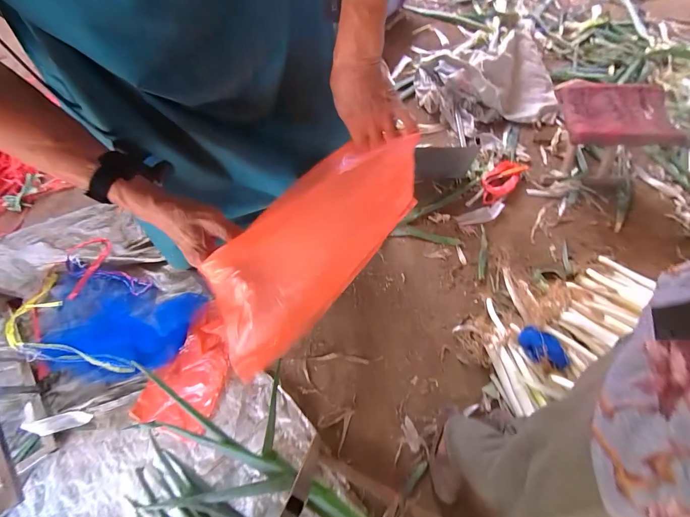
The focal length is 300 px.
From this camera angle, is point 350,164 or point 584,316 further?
point 584,316

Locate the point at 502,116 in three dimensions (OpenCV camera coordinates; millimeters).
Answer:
(665, -603, 1250)

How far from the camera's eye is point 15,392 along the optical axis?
853 mm

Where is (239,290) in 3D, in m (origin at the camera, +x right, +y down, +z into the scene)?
(-0.126, 0.038, 0.354)

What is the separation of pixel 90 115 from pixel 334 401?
2.761 feet

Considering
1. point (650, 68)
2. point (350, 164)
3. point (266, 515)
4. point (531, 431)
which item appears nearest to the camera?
point (350, 164)

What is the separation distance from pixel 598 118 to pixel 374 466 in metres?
1.32

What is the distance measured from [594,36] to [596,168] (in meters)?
0.88

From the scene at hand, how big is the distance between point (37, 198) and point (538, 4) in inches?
100.21

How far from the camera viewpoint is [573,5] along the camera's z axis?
163.0 centimetres

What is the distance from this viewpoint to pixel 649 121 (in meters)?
0.95

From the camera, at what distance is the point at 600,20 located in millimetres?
1525

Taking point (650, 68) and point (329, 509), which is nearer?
point (329, 509)

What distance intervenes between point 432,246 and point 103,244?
1155mm

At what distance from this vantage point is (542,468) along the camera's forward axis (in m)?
0.38

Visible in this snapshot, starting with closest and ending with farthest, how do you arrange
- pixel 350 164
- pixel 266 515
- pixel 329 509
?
pixel 350 164
pixel 329 509
pixel 266 515

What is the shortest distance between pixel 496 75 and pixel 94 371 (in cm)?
184.3

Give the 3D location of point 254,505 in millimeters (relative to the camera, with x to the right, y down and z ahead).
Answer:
(-239, 653, 779)

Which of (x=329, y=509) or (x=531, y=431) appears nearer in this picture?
(x=531, y=431)

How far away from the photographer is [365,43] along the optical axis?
0.38 m

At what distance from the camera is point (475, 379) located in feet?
2.94

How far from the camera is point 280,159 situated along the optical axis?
0.59m

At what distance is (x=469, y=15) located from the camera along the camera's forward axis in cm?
155.1
